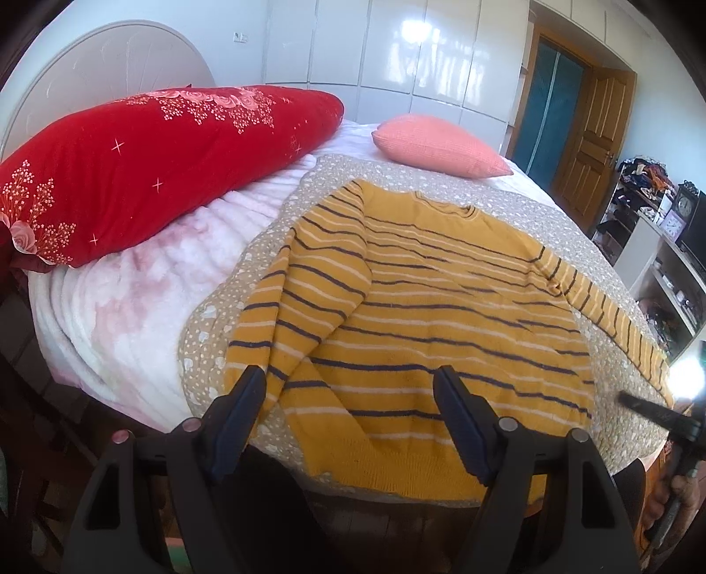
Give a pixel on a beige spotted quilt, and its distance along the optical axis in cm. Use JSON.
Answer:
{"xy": [463, 194], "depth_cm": 59.1}

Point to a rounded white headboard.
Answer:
(110,62)

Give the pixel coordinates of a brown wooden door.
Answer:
[591, 137]

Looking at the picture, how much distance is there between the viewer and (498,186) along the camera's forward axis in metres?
0.739

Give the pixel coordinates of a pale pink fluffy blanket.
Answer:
[110, 309]

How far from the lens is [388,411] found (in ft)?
0.667

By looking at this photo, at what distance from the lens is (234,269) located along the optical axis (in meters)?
0.307

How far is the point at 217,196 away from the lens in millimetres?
441

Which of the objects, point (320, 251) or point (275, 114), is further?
point (275, 114)

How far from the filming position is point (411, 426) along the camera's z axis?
197 mm

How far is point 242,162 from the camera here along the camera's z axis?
42.8 cm

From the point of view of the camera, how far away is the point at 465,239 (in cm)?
42.5

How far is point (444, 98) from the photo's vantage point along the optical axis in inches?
65.82

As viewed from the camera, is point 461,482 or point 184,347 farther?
point 184,347

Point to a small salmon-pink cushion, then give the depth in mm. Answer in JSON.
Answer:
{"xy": [437, 146], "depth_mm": 632}

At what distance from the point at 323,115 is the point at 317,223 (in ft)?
1.903

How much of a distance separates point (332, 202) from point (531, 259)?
0.359m

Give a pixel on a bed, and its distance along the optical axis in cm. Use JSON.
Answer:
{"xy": [133, 318], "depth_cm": 23.2}

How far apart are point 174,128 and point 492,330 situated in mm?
494

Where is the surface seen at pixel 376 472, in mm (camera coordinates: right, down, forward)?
(20, 132, 171)

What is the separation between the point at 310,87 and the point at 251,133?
1.987m

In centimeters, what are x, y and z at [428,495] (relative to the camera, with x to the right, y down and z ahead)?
(6.4, 16.1, 16.8)

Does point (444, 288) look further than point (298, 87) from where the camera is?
No
